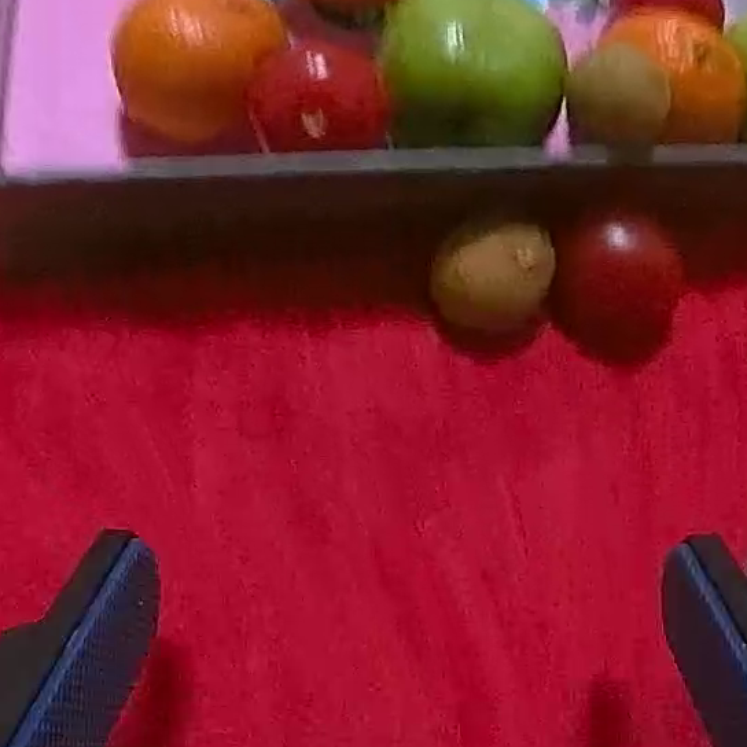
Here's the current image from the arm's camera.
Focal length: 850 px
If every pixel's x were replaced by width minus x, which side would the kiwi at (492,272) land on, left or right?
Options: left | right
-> left
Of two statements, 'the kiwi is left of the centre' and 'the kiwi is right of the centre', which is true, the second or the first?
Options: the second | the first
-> the second
